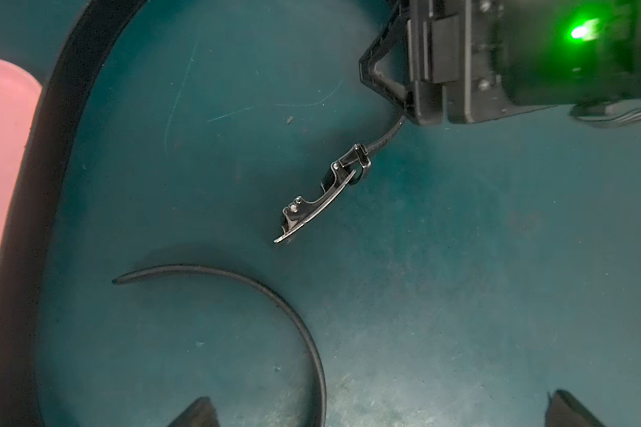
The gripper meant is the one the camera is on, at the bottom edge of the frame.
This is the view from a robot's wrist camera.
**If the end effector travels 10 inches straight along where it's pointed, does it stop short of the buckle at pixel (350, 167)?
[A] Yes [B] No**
[B] No

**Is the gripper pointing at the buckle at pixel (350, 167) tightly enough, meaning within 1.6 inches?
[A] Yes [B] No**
[A] Yes

